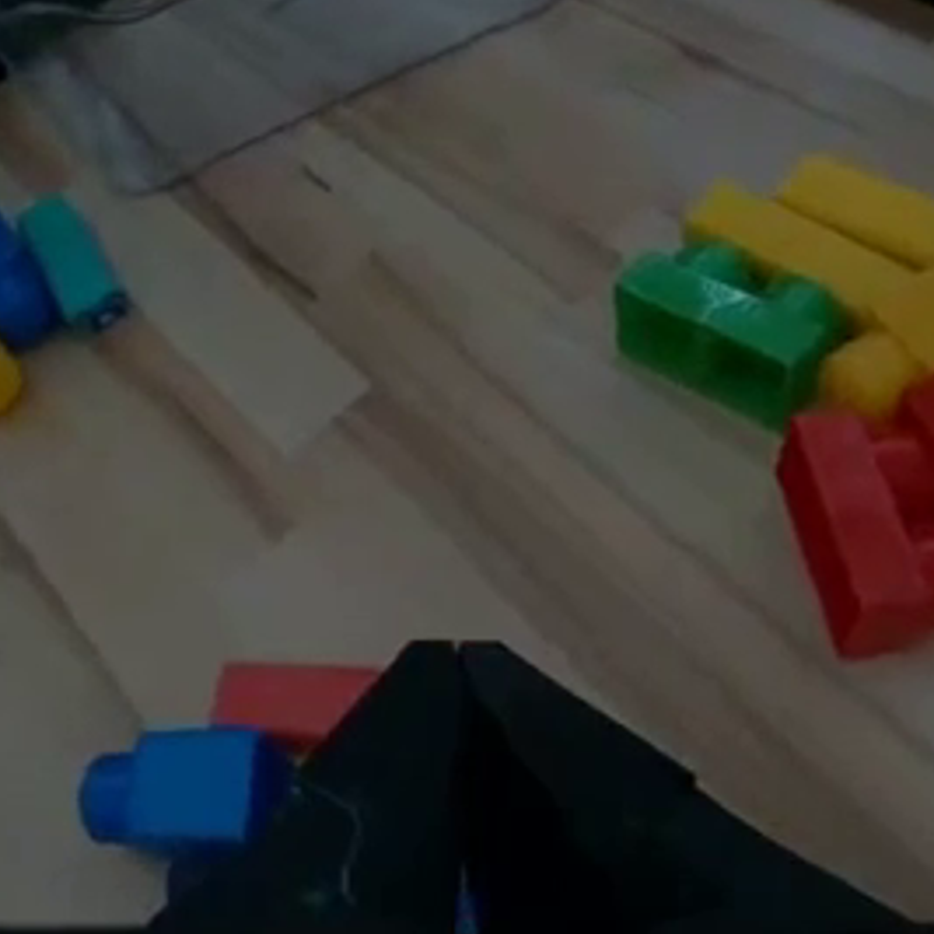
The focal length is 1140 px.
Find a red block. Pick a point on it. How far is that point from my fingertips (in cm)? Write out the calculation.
Where the fingertips would meet: at (464, 688), depth: about 10.9 cm
Red block: at (897, 578), depth: about 29.2 cm
Forward = object depth - fingertip depth = 29.2 - 10.9 = 18.3 cm
Right of the fingertips: about 12.9 cm
Down from the fingertips: about 0.3 cm
Total distance = sqrt(forward^2 + right^2 + down^2) = sqrt(18.3^2 + 12.9^2 + 0.3^2) = 22.4 cm
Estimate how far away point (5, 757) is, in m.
0.382
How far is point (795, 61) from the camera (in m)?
0.432
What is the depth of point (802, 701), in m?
0.315
